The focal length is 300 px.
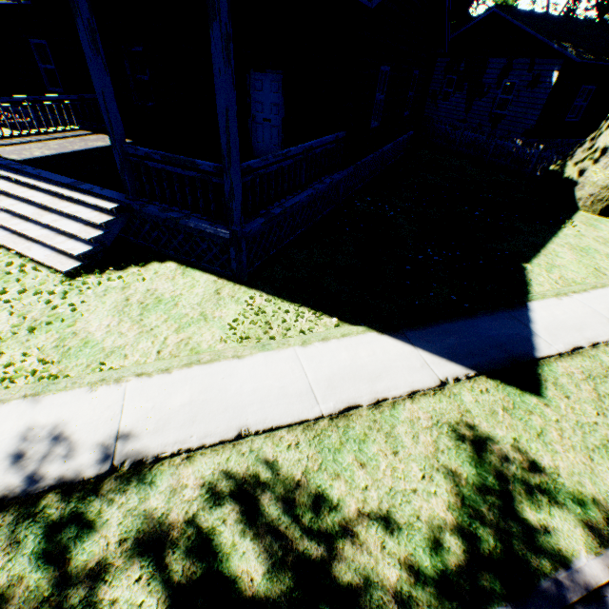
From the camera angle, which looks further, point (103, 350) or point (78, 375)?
point (103, 350)

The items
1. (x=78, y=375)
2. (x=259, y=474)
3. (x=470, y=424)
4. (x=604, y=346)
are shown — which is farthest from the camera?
(x=604, y=346)

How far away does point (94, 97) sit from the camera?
11406mm

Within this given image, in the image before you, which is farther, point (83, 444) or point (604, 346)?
point (604, 346)

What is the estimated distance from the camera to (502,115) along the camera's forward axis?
17859 mm

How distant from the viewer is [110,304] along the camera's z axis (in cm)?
516

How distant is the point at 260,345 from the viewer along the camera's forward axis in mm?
4469

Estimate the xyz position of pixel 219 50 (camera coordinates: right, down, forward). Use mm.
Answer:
(-1058, -3149, 3781)

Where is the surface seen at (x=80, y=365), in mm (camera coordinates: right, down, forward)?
(-3027, 829, 4113)

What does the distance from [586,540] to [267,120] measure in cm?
1057

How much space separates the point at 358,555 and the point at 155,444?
2.24 m

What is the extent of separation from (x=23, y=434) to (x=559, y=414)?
6.26 m

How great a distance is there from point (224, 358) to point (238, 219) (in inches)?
92.9

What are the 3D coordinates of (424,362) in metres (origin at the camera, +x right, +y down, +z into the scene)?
(1.75, 0.84, 4.44)

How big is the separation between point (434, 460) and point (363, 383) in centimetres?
117

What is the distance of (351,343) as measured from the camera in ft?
15.3

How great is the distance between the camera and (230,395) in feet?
12.4

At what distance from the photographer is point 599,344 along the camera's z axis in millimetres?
4977

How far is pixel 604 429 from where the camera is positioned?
373 cm

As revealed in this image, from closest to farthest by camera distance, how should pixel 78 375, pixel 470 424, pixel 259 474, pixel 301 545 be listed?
pixel 301 545, pixel 259 474, pixel 470 424, pixel 78 375

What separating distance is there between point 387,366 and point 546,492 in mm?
2051

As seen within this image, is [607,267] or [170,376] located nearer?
[170,376]

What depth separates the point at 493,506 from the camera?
2977 mm
